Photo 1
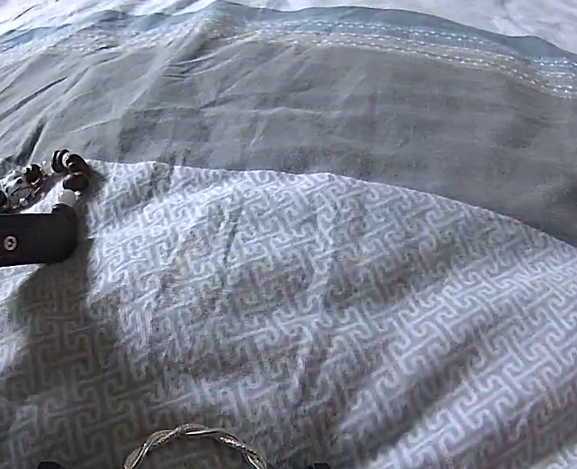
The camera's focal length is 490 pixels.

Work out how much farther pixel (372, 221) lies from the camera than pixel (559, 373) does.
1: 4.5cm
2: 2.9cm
1: 4.5cm
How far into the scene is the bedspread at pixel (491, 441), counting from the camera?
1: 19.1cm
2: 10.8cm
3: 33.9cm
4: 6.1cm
2: 10.8cm
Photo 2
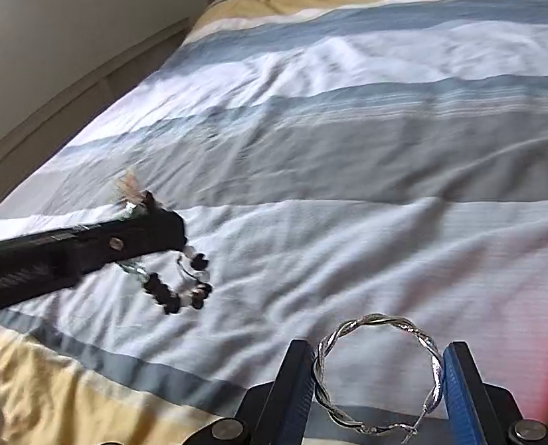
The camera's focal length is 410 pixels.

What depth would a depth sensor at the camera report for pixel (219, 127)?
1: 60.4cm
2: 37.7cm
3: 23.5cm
1: 60.4cm
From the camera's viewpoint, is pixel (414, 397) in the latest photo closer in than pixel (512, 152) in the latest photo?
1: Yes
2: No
1: Yes
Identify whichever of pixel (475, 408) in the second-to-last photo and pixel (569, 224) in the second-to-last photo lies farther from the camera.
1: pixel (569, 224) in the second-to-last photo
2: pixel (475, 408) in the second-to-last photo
1: pixel (569, 224) in the second-to-last photo
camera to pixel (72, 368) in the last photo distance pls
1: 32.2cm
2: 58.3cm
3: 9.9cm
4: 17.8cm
1: 32.2cm
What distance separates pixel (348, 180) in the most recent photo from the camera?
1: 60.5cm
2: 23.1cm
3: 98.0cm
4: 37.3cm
4: 37.3cm
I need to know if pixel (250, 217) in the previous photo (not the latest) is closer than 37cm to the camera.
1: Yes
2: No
1: Yes
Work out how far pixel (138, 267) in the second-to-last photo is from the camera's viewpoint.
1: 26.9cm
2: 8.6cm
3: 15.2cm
3: 15.2cm
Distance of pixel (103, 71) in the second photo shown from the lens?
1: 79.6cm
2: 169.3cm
2: 169.3cm
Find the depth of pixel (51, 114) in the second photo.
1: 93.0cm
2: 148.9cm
2: 148.9cm
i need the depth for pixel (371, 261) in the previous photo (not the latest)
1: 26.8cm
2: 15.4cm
2: 15.4cm
